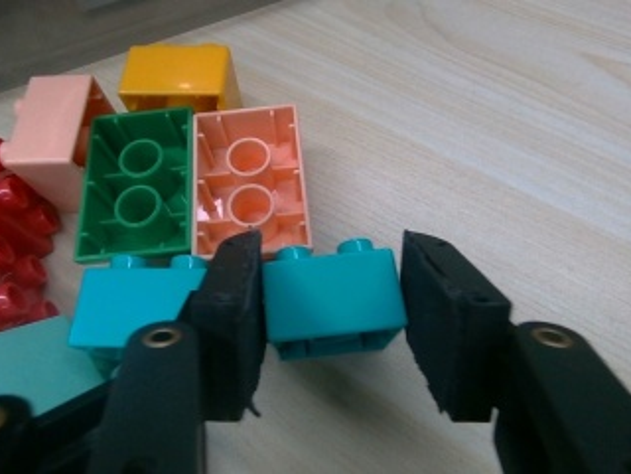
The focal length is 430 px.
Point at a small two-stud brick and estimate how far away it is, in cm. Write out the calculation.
Location: (332, 293)
Opposite edges: (266, 309), (399, 288)
Apparent size = √((399 - 266)² + (309 - 288)²) = 135 px
Physical size ≈ 2.7 cm
Distance = focal length · physical size / apparent size = 430 · 2.7 / 135 = 8.6 cm
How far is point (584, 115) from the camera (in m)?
0.153
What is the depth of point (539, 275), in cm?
13.1
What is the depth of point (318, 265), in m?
0.089
